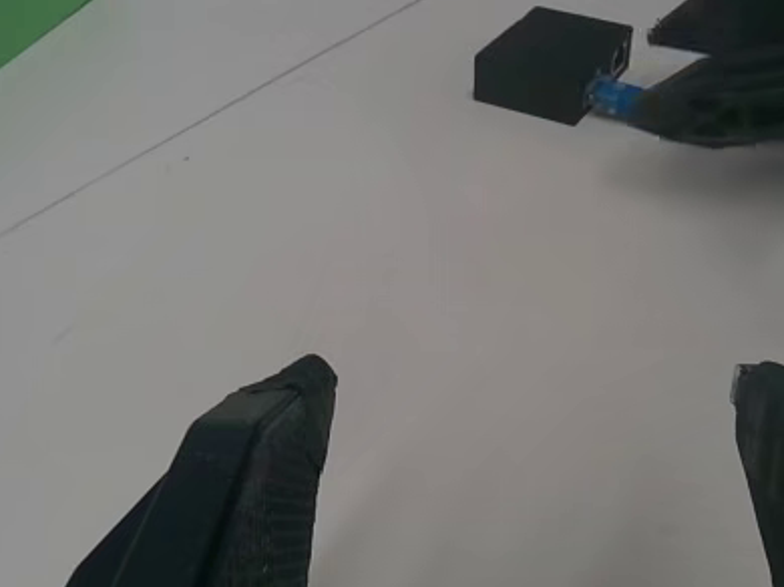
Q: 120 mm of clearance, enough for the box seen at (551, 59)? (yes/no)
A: yes
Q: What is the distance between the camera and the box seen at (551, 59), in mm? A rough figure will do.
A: It's about 297 mm away.
